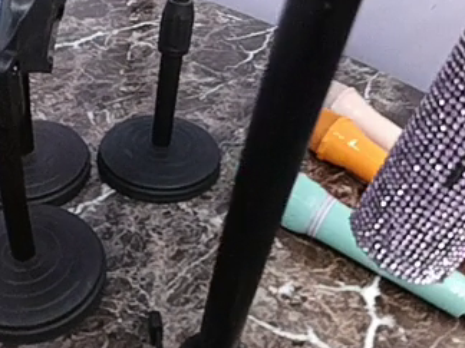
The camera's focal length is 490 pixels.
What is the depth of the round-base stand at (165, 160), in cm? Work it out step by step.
Real span ≈ 10.4 cm
Opposite edges: (97, 154), (219, 166)
Apparent span = sqrt((219 - 97)^2 + (166 - 154)^2) = 123 px
Distance from the camera = focal length * real span / apparent span = 490 * 10.4 / 123 = 41.4 cm
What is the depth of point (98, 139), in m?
0.418
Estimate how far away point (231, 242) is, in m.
0.092
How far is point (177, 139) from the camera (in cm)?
41.2
